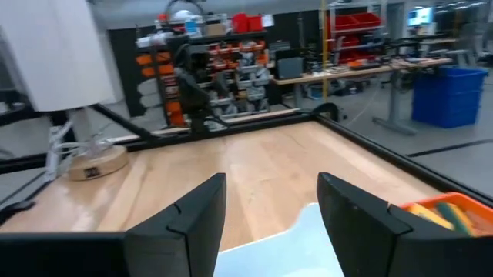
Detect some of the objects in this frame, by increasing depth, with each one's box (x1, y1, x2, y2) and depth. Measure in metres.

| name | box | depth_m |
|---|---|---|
| light blue sheet | [214, 203, 344, 277] | 0.269 |
| orange plastic bin | [401, 192, 493, 223] | 0.273 |
| white lamp | [0, 0, 128, 179] | 0.479 |
| wooden desk | [0, 122, 438, 250] | 0.499 |
| red plastic bin | [232, 13, 249, 33] | 2.252 |
| red plastic bin | [248, 15, 263, 32] | 2.266 |
| wooden desk | [273, 58, 451, 85] | 2.331 |
| blue plastic bin | [412, 67, 488, 128] | 2.635 |
| computer monitor | [407, 8, 433, 27] | 4.252 |
| red plastic bin | [327, 15, 358, 31] | 4.654 |
| red plastic bin | [351, 12, 381, 28] | 4.703 |

